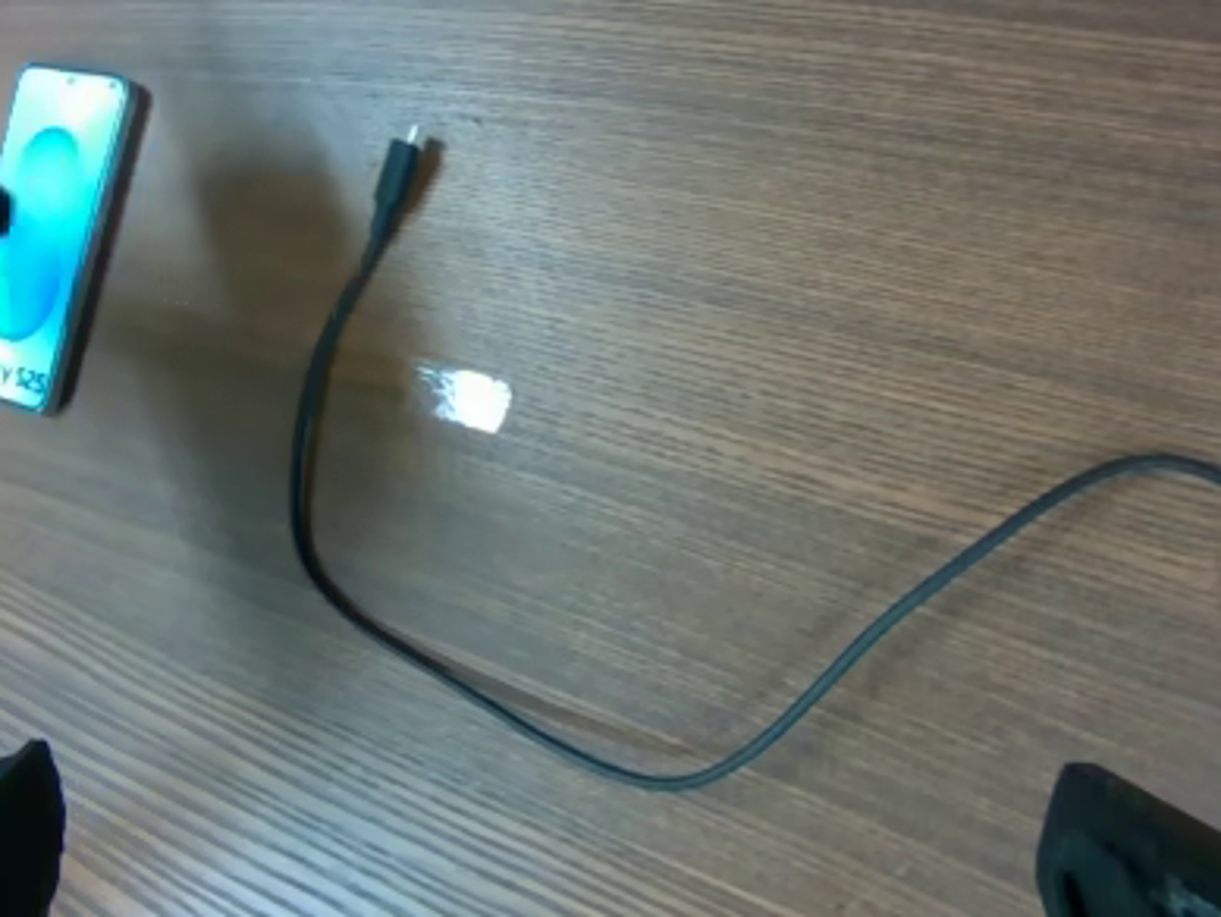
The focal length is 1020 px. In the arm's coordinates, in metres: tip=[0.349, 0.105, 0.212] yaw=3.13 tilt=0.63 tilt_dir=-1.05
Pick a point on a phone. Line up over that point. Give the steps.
Phone: at (45, 233)
Going straight down, the gripper lands at: (819, 630)
Gap right in the image ~ -0.315 m
Gap up in the image ~ 0.155 m
Image right, in the arm's axes = (cos(yaw), sin(yaw)) = (cos(3.13), sin(3.13)) = (-1.000, 0.012)
Image up, in the arm's axes = (-sin(yaw), cos(yaw)) = (-0.012, -1.000)
Move = gap right * image right + gap up * image up = -0.315 * (-1.000, 0.012) + 0.155 * (-0.012, -1.000) = (0.313, -0.159) m
Goal = tip + move = (0.349, 0.105) + (0.313, -0.159) = (0.662, -0.054) m
Distance to move = sqrt(0.313**2 + (-0.159)**2) = 0.351 m
Already lined up (within 0.02 m)? 0.351 >= 0.02, so no
